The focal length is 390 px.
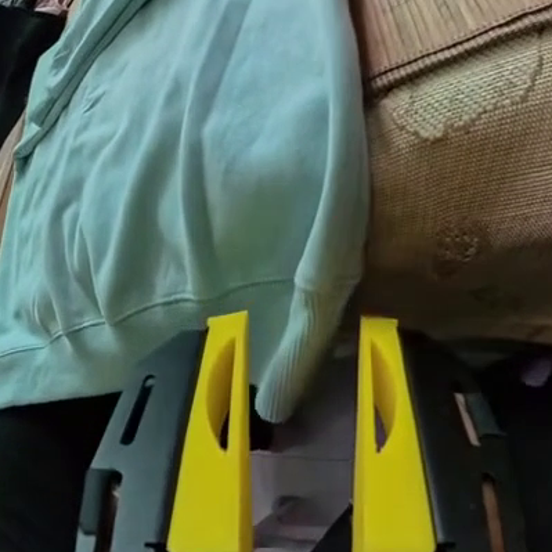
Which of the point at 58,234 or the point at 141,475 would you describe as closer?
the point at 141,475

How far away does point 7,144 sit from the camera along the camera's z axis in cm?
73.5

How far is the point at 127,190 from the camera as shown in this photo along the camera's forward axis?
247 millimetres

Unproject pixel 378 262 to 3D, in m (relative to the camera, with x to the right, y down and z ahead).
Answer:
(0.052, -0.008, 0.194)

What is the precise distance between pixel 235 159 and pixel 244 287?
0.223ft

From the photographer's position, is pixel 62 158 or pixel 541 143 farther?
pixel 62 158

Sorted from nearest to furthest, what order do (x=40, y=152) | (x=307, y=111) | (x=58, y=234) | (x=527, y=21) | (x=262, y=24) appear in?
(x=527, y=21), (x=307, y=111), (x=262, y=24), (x=58, y=234), (x=40, y=152)

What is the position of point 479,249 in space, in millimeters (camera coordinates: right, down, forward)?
(96, -15, 167)

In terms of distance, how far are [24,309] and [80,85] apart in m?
0.289

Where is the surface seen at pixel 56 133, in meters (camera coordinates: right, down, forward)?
(-0.314, -0.211, 0.492)

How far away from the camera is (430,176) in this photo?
0.156 meters

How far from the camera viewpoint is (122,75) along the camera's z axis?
343 mm

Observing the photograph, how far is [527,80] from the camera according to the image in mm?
119

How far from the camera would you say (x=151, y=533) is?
0.057 meters

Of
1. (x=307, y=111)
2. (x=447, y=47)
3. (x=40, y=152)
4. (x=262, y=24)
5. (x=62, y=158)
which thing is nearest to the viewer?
(x=447, y=47)

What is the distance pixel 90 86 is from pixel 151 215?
27.6 centimetres

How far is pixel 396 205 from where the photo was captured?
0.169 m

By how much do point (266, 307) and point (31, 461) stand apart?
36.6cm

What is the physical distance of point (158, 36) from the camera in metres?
0.313

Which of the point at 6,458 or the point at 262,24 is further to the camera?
the point at 6,458

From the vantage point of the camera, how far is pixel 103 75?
0.383 m

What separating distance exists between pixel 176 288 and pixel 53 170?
33.6 centimetres

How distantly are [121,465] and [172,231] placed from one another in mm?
177
